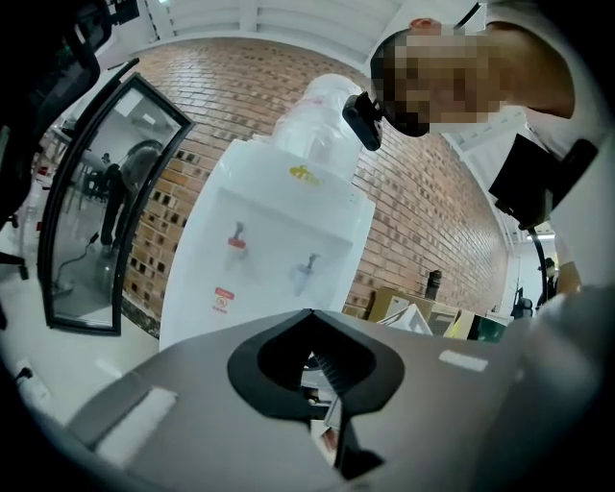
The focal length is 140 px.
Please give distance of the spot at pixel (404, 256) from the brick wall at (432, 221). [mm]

approx 414 mm

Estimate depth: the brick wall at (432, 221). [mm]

863 mm from the camera.

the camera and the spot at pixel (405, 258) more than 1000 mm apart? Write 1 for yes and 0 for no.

0

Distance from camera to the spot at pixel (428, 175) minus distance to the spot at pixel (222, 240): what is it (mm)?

The gap is 680 mm.

